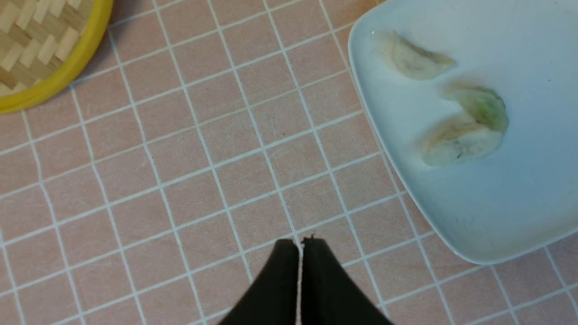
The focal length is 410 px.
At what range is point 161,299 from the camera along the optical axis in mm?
342

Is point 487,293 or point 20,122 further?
point 20,122

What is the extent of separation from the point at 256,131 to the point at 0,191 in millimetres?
230

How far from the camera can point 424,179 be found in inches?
13.48

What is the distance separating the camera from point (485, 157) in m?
0.345

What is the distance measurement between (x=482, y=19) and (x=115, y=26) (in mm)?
330

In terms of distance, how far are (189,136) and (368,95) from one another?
6.24 inches

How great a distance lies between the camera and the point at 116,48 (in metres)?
0.373

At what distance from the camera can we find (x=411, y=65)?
33.3 cm

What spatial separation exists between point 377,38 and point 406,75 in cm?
4.0

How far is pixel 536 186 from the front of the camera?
0.340m

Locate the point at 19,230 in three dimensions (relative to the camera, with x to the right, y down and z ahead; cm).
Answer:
(-23.4, 5.4, 35.3)

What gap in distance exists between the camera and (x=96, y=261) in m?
0.348

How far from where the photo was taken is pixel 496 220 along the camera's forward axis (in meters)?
0.337

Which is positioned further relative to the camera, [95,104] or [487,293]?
[95,104]

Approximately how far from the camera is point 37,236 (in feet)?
1.155

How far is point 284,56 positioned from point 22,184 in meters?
0.256

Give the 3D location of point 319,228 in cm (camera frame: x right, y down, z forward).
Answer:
(2.4, 5.2, 34.6)

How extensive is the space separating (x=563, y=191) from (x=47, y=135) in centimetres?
44.5

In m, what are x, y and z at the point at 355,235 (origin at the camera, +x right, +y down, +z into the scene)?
(0.055, 0.057, 0.344)
